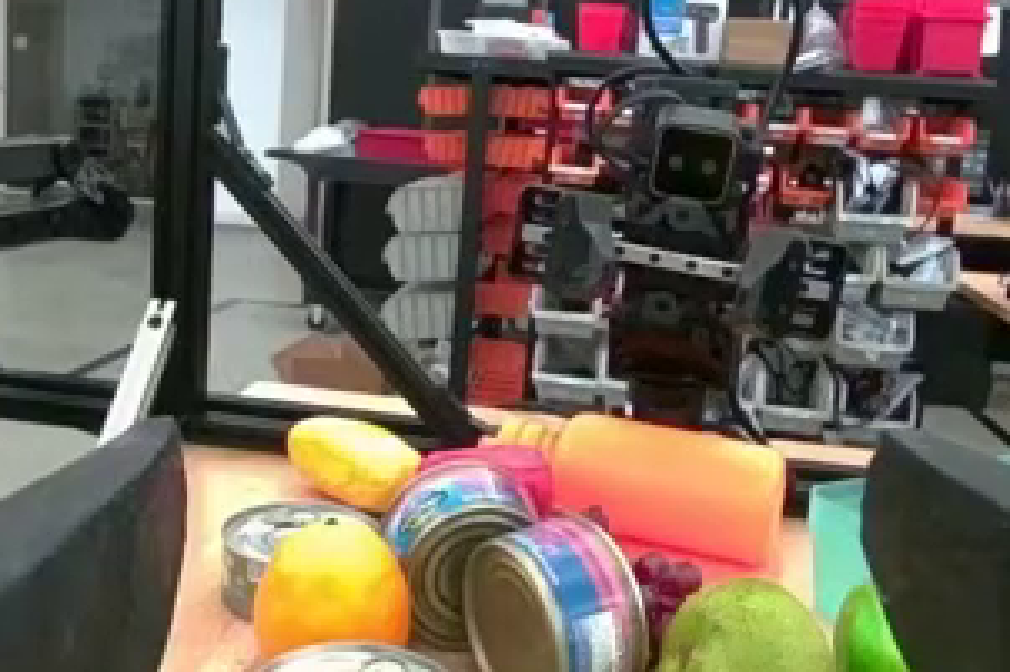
> What's the orange's width?
6.4 centimetres
> Q: distance between the tin can at pixel column 463, row 506 and the orange at pixel column 329, row 583?
8.5 centimetres
